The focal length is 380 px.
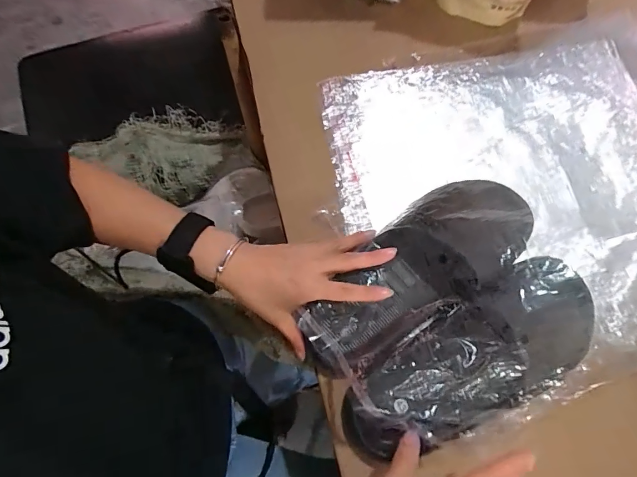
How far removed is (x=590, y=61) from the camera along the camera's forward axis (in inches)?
19.23

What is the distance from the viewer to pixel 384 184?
0.44m

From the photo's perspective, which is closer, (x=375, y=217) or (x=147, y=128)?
(x=375, y=217)

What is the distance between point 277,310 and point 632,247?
1.248 ft

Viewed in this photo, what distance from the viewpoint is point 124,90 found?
0.79 m

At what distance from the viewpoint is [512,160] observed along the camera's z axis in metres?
0.45

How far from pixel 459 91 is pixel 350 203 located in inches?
8.18

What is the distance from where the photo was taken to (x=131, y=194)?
1.184 feet

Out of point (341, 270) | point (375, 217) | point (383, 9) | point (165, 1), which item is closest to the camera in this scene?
point (341, 270)

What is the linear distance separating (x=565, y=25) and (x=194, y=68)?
0.64m

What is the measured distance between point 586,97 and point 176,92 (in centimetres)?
71.0

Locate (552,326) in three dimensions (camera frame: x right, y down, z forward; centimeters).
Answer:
(18.6, 7.0, 30.3)

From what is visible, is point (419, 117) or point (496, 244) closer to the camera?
point (496, 244)

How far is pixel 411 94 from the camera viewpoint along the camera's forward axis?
1.573 ft

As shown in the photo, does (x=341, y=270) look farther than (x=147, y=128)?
No

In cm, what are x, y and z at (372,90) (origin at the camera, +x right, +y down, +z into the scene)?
(6.8, -18.8, 48.2)

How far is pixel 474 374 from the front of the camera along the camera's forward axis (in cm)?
30.8

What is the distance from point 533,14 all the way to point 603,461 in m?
0.56

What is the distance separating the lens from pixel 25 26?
1389 millimetres

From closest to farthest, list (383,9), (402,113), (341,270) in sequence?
1. (341,270)
2. (402,113)
3. (383,9)

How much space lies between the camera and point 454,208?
381mm

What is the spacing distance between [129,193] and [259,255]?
135mm

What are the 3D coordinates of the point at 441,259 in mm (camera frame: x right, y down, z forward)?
(114, 19, 354)
